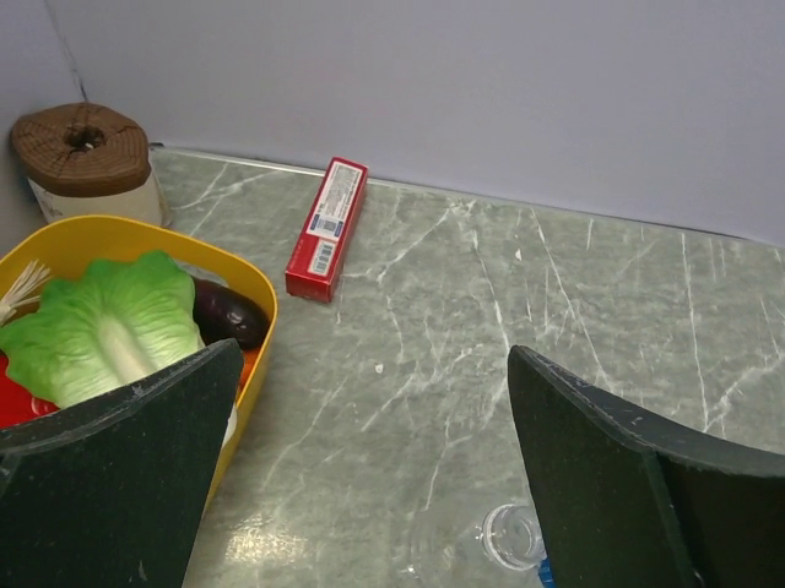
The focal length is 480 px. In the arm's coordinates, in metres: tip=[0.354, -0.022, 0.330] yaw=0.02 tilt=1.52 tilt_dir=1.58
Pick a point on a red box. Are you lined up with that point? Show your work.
Red box: at (314, 266)
Going straight down, the gripper lands at: (309, 539)
Error right in the image ~ -0.026 m
Error up in the image ~ 0.251 m
Image right, in the arm's axes = (cos(yaw), sin(yaw)) = (cos(0.02), sin(0.02)) = (1.000, 0.020)
Image up, in the arm's axes = (-sin(yaw), cos(yaw)) = (-0.020, 1.000)
Move = error right * image right + error up * image up = -0.026 * (1.000, 0.020) + 0.251 * (-0.020, 1.000) = (-0.031, 0.250) m
Goal = tip + move = (0.354, -0.022) + (-0.031, 0.250) = (0.323, 0.228) m
Length of the move = sqrt((-0.031)**2 + 0.250**2) = 0.252 m
Lined up (within 0.02 m)? 0.252 >= 0.02, so no
